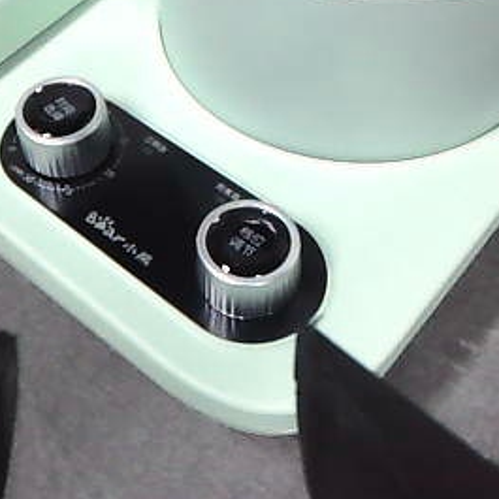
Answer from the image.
The true width of the knob at (247, 245) is 0.031 metres.
As far as I can tell, the knob at (247, 245) is 0.267 metres from the camera.
